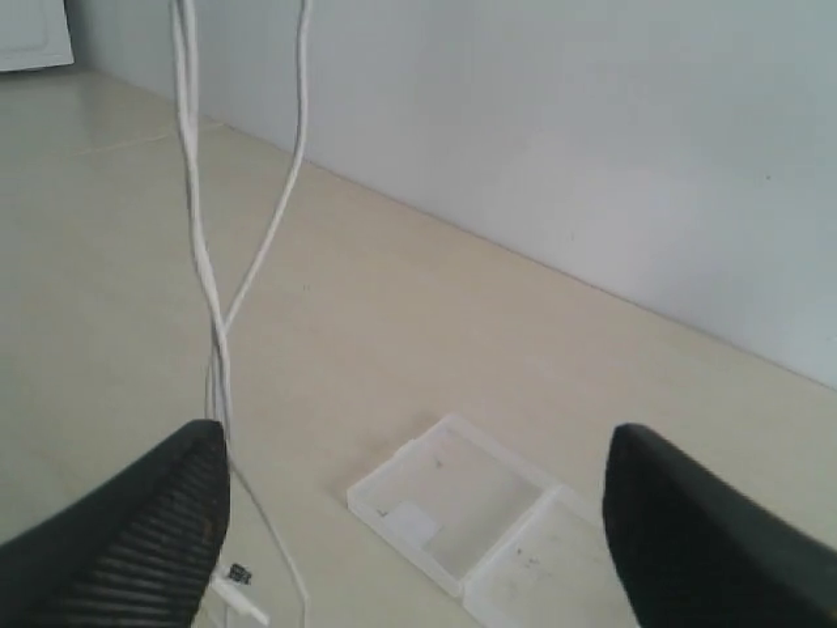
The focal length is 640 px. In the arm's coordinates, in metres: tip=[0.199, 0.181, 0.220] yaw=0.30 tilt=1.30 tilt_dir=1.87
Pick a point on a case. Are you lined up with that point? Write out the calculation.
Case: pixel (496, 516)
Going straight down, the gripper lands: below the picture
Offset right in the picture ~ 0.069 m
Offset up in the picture ~ 0.173 m
Picture right, in the arm's axes = (cos(yaw), sin(yaw)) = (cos(0.30), sin(0.30)) = (0.955, 0.296)
Picture up, in the arm's axes = (-sin(yaw), cos(yaw)) = (-0.296, 0.955)
Move = offset right * picture right + offset up * picture up = 0.069 * (0.955, 0.296) + 0.173 * (-0.296, 0.955) = (0.015, 0.186) m
Target = tip + move = (0.199, 0.181) + (0.015, 0.186) = (0.214, 0.367) m
Length of the move = sqrt(0.015**2 + 0.186**2) = 0.187 m
Lined up (within 0.02 m)? 0.187 >= 0.02, so no
